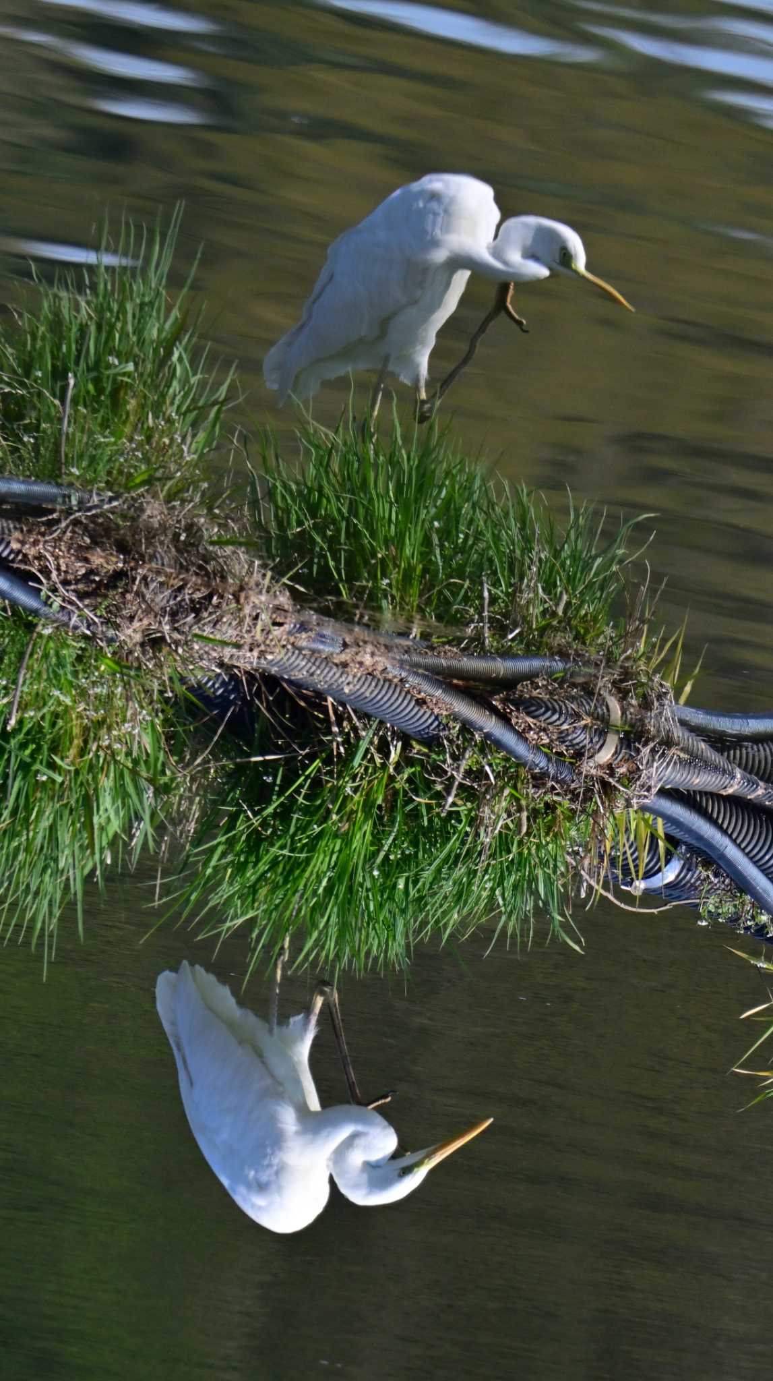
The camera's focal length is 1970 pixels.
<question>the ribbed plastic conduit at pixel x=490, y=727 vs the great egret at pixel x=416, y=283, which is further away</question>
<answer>The great egret.</answer>
